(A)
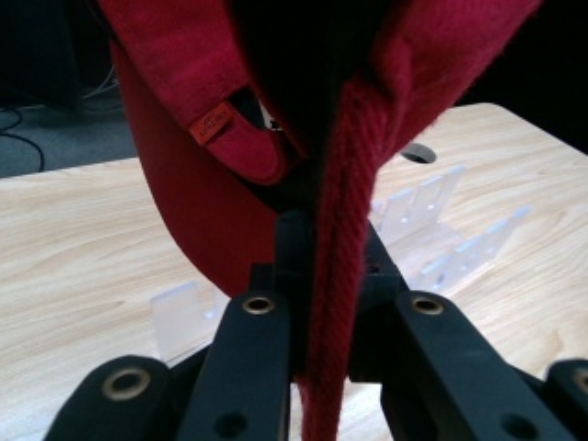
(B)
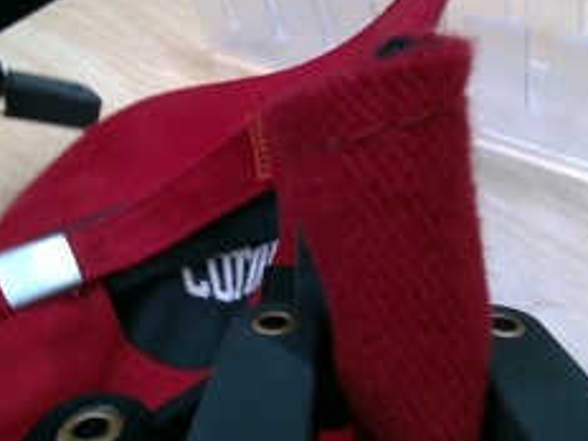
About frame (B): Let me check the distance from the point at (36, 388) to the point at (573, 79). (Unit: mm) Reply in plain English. Around 240 millimeters, point to point.
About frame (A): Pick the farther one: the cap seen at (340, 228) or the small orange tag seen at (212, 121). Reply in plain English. The small orange tag is further away.
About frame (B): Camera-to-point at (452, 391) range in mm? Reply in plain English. Roughly 64 millimeters from the viewpoint.
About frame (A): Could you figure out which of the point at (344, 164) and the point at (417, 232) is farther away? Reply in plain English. The farther one is the point at (417, 232).
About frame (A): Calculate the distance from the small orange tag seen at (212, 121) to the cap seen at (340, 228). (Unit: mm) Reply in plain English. Around 85 millimeters, point to point.
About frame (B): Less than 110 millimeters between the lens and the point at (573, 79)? No.
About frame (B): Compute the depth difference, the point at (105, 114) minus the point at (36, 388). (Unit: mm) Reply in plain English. About 183 millimeters.
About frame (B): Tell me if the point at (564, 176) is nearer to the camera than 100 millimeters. No.
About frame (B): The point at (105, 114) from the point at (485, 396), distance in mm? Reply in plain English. Around 342 millimeters, point to point.
